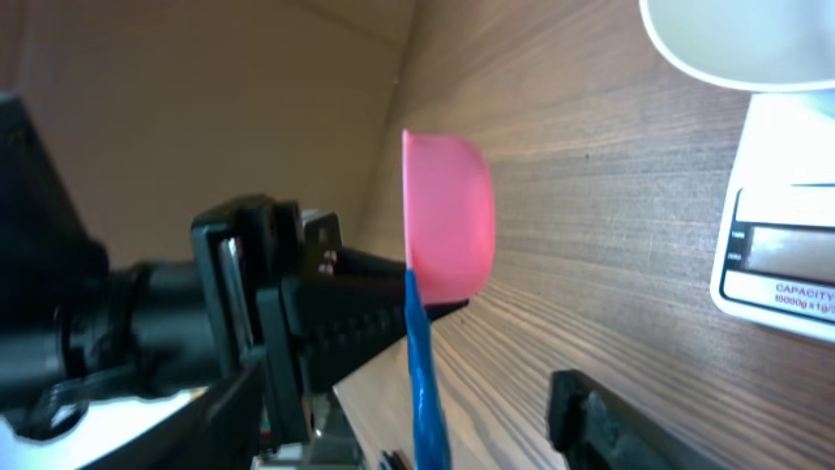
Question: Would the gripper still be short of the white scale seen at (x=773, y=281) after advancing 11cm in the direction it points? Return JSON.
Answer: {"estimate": false}

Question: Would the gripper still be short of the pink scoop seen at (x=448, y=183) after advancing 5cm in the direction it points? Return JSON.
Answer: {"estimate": true}

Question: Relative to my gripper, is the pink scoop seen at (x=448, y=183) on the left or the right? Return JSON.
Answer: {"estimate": "right"}

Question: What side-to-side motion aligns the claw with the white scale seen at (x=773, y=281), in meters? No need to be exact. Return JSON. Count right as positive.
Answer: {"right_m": 0.16}

